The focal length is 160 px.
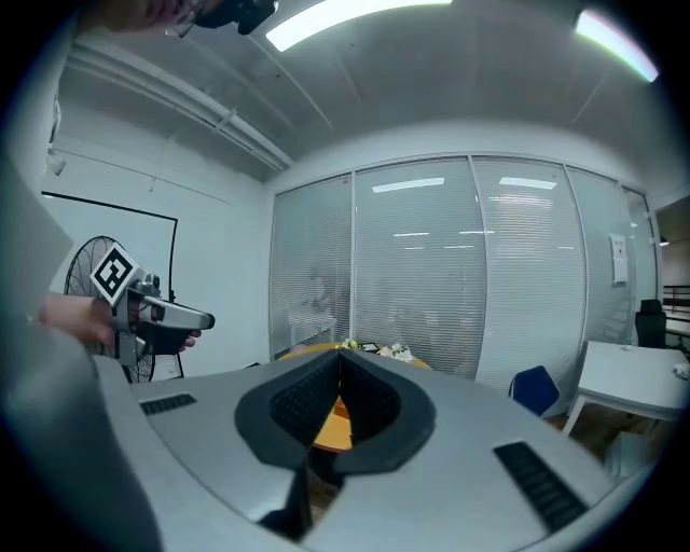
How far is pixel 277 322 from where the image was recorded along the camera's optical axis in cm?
185.1

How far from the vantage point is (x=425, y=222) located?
123.0 centimetres

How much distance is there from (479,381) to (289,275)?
6.848ft

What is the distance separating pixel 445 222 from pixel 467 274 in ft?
1.446

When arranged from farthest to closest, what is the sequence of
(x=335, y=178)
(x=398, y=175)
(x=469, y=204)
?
1. (x=335, y=178)
2. (x=398, y=175)
3. (x=469, y=204)

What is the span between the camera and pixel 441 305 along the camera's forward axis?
114.6 centimetres

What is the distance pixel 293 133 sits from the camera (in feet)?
6.496

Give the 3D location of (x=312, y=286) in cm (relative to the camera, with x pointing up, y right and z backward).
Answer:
(-14.1, -34.4, -166.0)

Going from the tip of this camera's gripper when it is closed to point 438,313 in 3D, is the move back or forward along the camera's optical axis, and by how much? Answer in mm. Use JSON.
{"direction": "forward", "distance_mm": 1045}

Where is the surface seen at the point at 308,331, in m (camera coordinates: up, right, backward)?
(-0.624, -0.387, -1.649)

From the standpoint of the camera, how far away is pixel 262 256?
1.990m

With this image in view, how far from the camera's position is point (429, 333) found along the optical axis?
3.827ft

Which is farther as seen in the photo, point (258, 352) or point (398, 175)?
point (258, 352)

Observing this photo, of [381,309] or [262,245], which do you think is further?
[262,245]

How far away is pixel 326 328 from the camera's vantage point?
61.37 inches

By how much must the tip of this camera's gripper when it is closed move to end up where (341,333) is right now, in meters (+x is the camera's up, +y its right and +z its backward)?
(-0.524, -0.033, -1.378)

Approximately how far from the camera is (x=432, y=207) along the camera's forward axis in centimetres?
120.7

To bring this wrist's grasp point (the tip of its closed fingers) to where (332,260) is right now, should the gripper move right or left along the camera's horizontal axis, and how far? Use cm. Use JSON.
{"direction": "left", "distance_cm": 11.8}

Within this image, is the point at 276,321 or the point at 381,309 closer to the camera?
the point at 381,309

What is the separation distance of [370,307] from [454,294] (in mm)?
689

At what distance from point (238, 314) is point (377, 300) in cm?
155.2

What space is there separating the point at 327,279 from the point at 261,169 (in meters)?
2.017

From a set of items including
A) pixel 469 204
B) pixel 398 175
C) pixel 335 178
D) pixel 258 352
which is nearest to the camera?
pixel 469 204

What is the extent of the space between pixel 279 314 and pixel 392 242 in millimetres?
1494

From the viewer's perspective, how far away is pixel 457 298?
1.097 metres

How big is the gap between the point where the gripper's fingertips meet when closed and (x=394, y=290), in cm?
127.5

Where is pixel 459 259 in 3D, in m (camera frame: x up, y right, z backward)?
(0.102, 0.879, -1.106)
